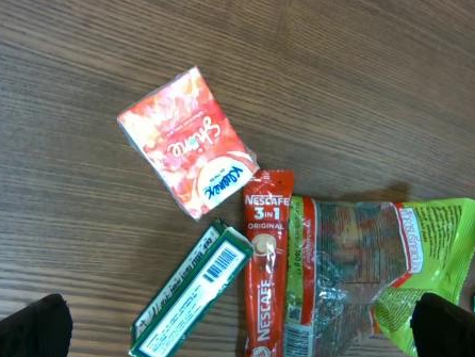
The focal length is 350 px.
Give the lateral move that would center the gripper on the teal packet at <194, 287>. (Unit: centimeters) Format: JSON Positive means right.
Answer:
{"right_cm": -2.9}
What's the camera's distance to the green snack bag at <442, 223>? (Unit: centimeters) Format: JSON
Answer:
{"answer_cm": 25.9}
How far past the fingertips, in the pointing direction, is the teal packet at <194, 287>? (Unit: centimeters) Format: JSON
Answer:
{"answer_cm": 9.0}
